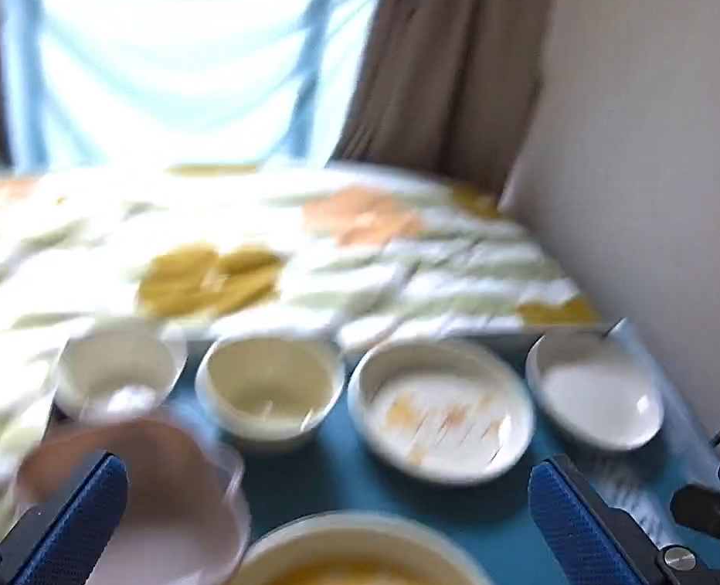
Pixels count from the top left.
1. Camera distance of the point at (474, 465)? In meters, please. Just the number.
0.383
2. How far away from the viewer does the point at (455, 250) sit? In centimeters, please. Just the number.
107.2
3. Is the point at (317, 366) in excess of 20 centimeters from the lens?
Yes.
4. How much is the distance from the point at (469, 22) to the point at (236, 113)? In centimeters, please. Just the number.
76.5
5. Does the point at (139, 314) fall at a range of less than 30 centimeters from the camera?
No.
